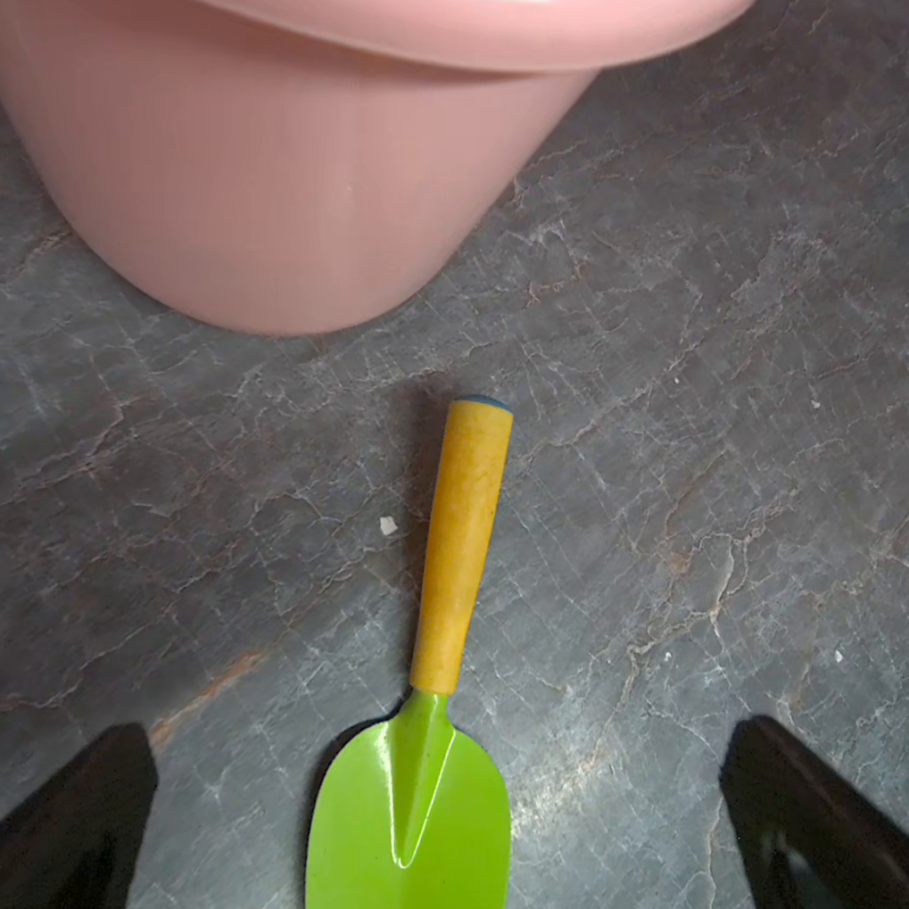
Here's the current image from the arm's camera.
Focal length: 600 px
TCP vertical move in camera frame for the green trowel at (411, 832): Down.
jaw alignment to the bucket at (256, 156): 3.8 centimetres left and 7.5 centimetres up.
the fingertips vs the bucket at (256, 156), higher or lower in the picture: Lower.
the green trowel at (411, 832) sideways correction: 1.0 centimetres left.
